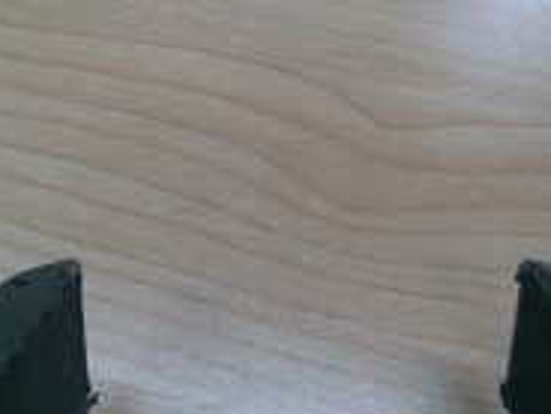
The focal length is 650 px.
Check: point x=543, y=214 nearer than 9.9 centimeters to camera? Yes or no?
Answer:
no
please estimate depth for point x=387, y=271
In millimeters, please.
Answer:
127 millimeters
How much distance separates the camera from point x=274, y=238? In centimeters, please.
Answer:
13.1 centimeters
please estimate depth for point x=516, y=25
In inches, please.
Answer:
6.8 inches
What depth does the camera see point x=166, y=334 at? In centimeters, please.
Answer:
11.7 centimeters
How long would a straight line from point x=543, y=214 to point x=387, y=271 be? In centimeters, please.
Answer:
3.6 centimeters
